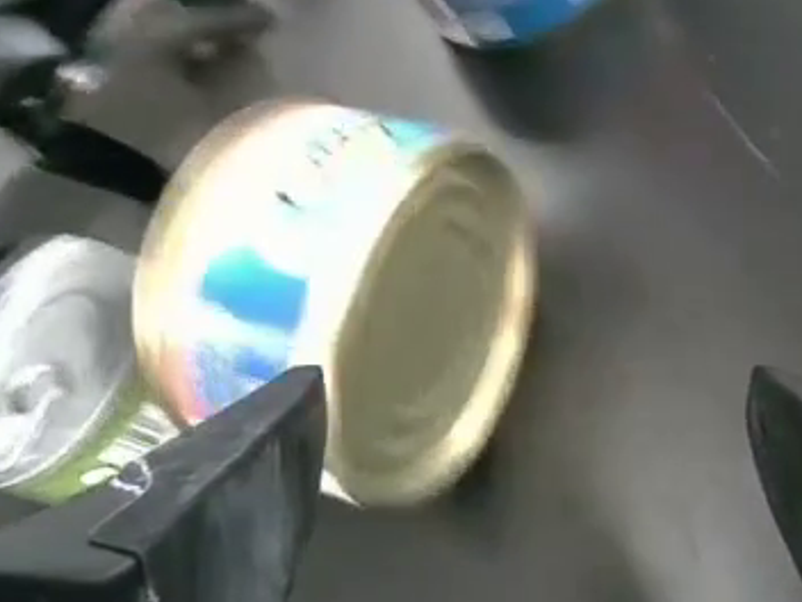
(1) Measuring horizontal pixel position from the image's left edge, is the silver lid @ x=39, y=359 farther from that edge than the blue-and-red labelled round can @ x=338, y=251?
Solution: No
(2) If the blue-and-red labelled round can @ x=338, y=251 got shoved away from the silver lid @ x=39, y=359, would it move to the right from the camera's view?
Solution: Yes
